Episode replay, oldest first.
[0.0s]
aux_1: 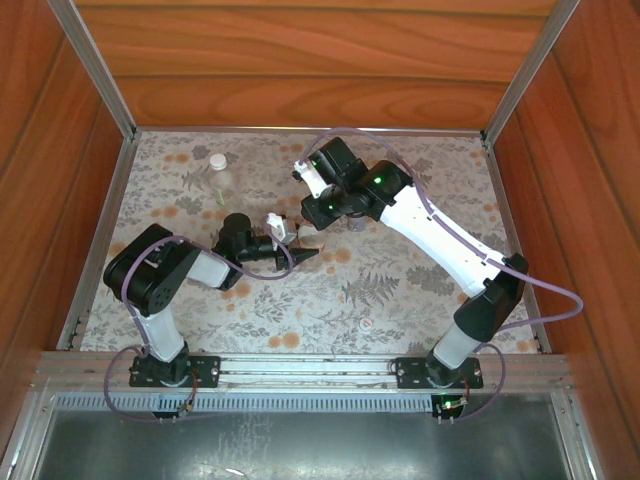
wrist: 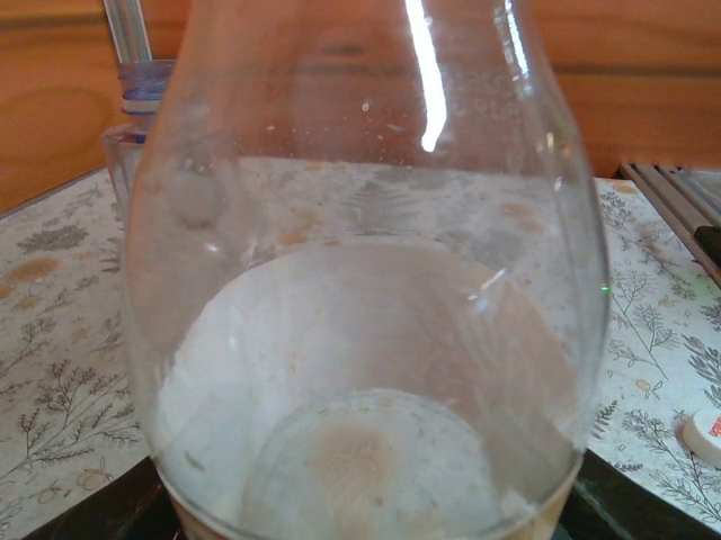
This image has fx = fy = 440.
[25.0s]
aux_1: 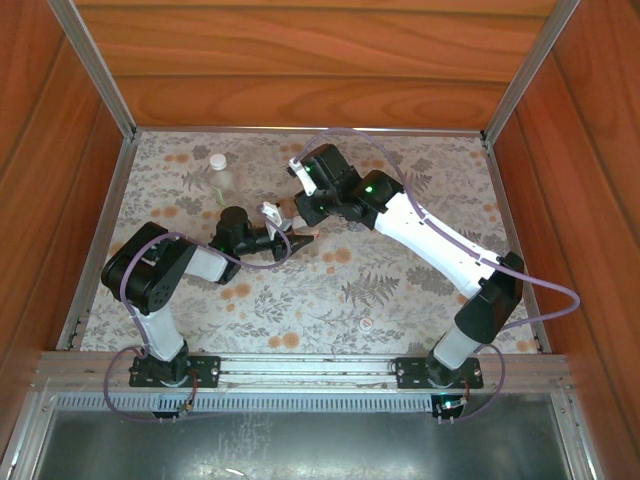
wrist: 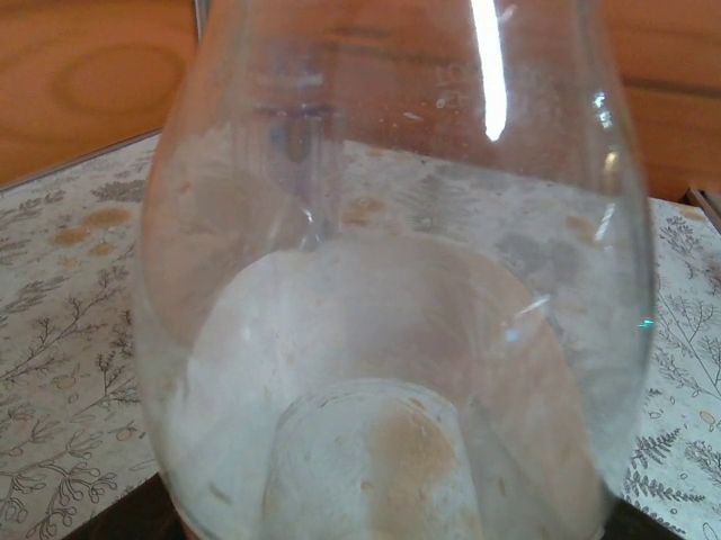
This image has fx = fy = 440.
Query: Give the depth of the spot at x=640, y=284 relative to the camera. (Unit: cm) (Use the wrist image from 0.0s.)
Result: Estimated at 36.5 centimeters.
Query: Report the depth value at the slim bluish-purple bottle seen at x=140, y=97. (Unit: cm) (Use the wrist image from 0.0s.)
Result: Depth: 17.9 centimeters.
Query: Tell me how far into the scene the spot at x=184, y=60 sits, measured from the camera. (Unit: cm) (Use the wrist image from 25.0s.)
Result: Estimated at 67.8 centimeters.
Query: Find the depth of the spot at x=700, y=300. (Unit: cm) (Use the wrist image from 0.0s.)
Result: The depth is 34.5 centimeters.
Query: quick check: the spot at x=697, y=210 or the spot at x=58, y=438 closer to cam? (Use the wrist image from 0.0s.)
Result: The spot at x=58, y=438, it seems.
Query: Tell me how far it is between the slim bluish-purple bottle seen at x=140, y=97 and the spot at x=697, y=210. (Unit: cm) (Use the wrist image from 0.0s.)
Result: Just about 55.5 centimeters.
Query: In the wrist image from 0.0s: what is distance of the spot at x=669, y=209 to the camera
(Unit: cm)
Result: 48.7 centimeters from the camera.
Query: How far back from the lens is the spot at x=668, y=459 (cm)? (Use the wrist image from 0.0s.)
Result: About 22.8 centimeters from the camera.
